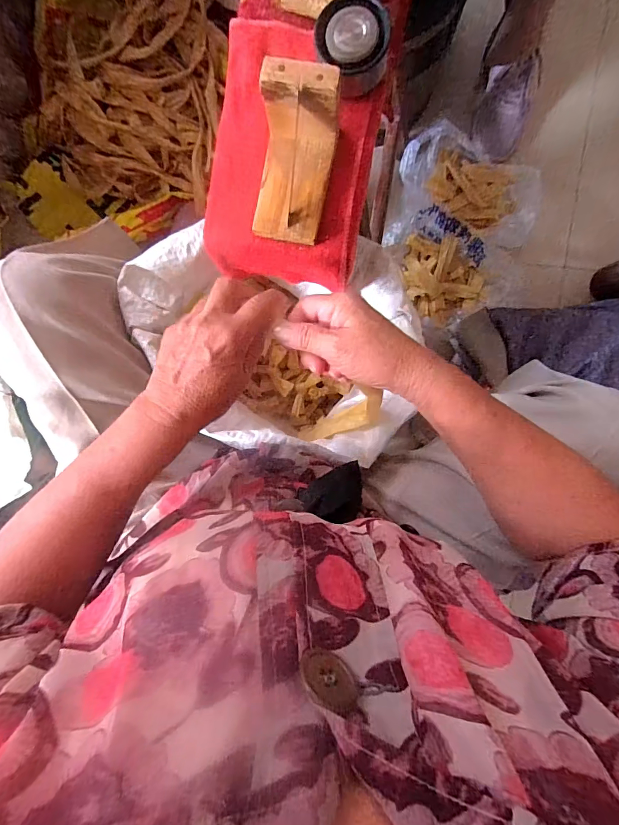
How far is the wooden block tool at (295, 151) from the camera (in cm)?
32.7
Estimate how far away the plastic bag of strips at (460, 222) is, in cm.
72.7
